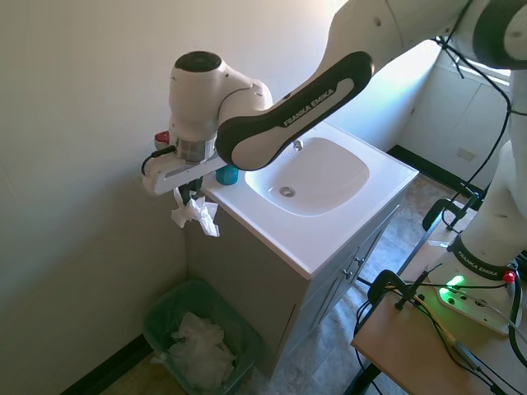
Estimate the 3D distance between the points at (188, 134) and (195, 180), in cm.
15.2
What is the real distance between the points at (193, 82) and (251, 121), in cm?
11.0
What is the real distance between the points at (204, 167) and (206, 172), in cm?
1.8
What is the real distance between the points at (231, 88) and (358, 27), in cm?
20.6
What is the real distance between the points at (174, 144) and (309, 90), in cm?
27.0
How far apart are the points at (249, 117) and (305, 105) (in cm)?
8.3
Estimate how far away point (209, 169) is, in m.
0.68
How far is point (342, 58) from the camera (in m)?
0.43
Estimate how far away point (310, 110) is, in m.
0.46
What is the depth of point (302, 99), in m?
0.45
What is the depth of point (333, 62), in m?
0.43
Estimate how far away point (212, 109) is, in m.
0.53
